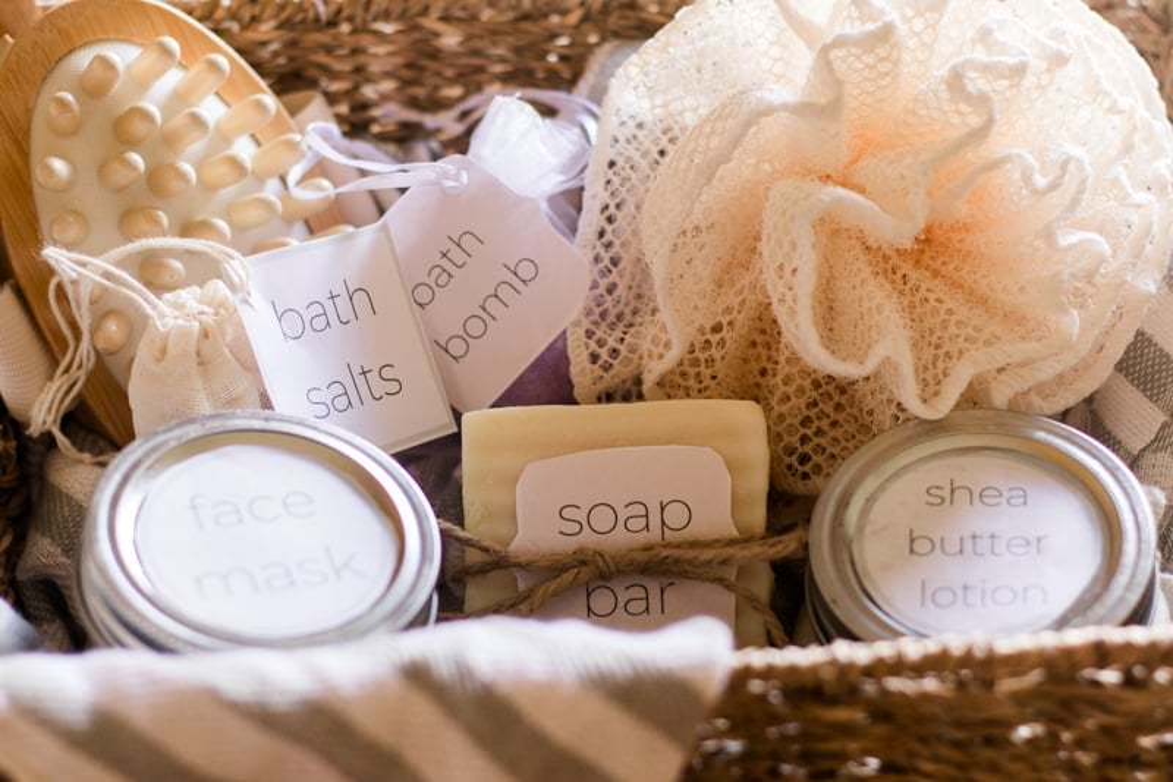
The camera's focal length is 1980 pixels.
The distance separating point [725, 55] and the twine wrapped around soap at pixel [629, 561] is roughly 114 mm.
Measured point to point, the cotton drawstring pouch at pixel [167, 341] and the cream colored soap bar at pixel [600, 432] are 92 mm apart.
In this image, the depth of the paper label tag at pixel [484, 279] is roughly 446 mm.
